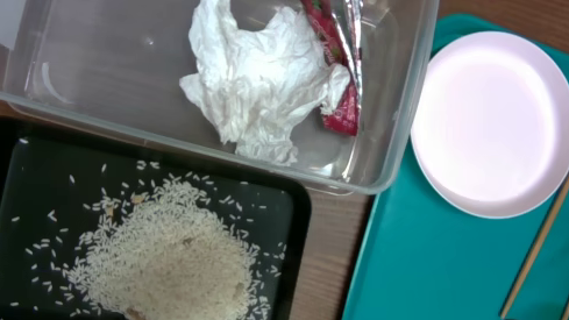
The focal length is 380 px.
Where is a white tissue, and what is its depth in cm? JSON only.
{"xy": [263, 79], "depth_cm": 32.7}
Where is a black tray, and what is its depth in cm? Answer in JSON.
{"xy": [2, 192], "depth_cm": 31.9}
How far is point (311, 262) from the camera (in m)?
0.369
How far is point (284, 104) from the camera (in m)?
0.332
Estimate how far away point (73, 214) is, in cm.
32.9
